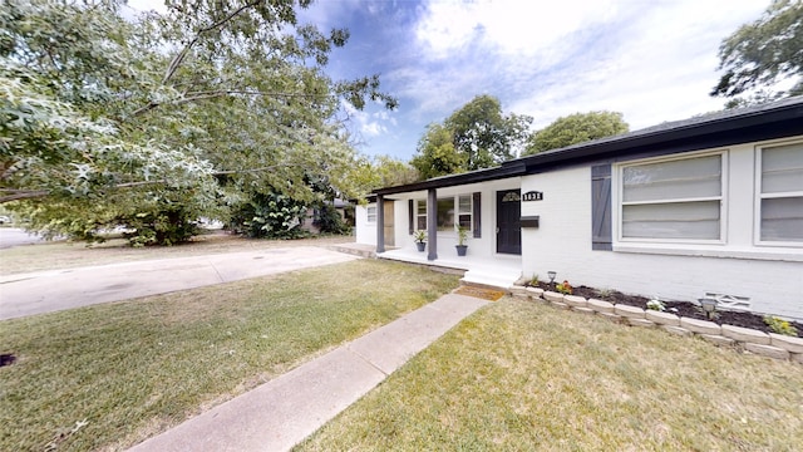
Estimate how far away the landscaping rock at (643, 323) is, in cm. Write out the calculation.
Opposite edges: (628, 321), (654, 323)
Real size ≈ 36.5 cm
Size in the image = sqrt((654 - 628)^2 + (323 - 321)^2) = 26 px
Focal length ≈ 250 px
Distance = focal length * real size / size in the image = 250 * 36.5 / 26 = 351.0 cm
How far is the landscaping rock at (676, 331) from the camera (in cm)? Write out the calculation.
Opposite edges: (659, 327), (691, 333)
Real size ≈ 41.3 cm
Size in the image = sqrt((691 - 659)^2 + (333 - 327)^2) = 33 px
Distance = focal length * real size / size in the image = 250 * 41.3 / 33 = 312.9 cm
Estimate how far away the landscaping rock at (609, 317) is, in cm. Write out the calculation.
Opposite edges: (597, 312), (622, 322)
Real size ≈ 39.6 cm
Size in the image = sqrt((622 - 597)^2 + (322 - 312)^2) = 27 px
Distance = focal length * real size / size in the image = 250 * 39.6 / 27 = 366.7 cm
